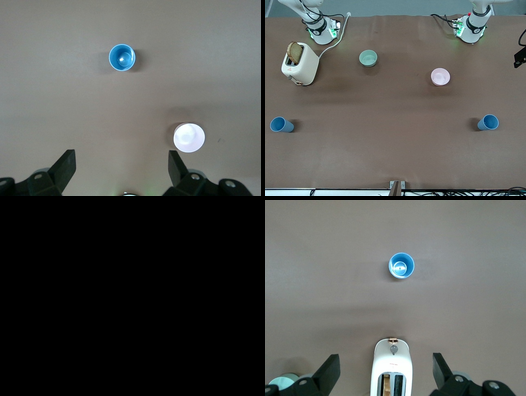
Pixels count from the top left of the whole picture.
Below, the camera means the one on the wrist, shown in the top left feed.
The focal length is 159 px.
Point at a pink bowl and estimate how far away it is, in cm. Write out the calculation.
Pixel: (188, 137)
Endpoints: (173, 137), (205, 137)
Span in pixels = 205 - 173 = 32 px
Actual span: about 12.3 cm
Distance = focal length * actual span / span in pixels = 159 * 12.3 / 32 = 61.1 cm
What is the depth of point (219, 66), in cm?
58.2
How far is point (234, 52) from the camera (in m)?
0.57
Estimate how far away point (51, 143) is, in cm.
66.7
